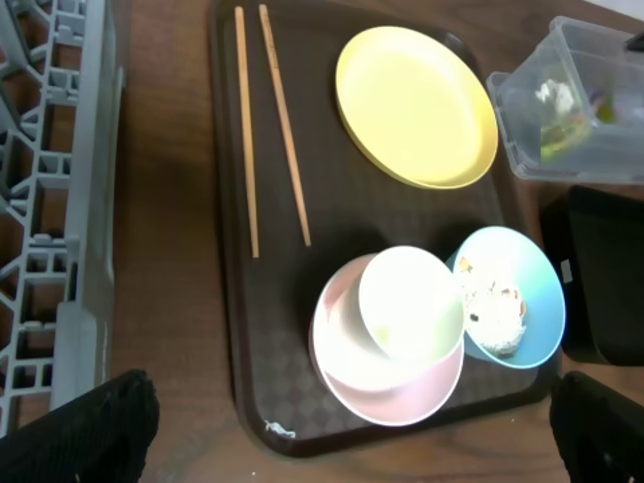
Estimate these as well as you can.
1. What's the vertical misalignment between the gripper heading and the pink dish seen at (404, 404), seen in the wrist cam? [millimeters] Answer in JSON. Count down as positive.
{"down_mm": 166}
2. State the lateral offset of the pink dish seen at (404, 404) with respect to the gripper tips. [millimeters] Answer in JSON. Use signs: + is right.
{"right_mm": 38}
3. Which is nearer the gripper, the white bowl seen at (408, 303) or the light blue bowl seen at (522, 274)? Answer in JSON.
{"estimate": "white bowl"}
